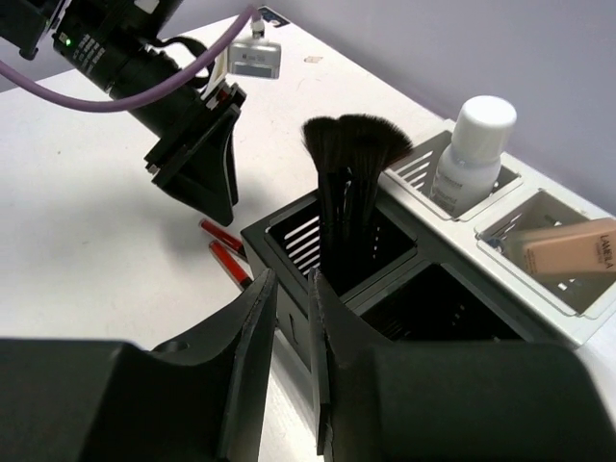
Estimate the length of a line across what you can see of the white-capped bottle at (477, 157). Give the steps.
Actual size: about 4.0 cm
Opposite edges: (448, 145), (500, 167)
Apparent size = sqrt((500 - 448)^2 + (167 - 145)^2) = 56 px
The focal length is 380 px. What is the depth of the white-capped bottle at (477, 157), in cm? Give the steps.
Depth = focal length * actual size / apparent size = 380 * 4.0 / 56 = 27.1 cm
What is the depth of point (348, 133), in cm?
26.2
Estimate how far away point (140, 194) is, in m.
0.484
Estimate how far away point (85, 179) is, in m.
0.508
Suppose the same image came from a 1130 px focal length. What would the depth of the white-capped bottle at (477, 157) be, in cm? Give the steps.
Depth = focal length * actual size / apparent size = 1130 * 4.0 / 56 = 80.7 cm
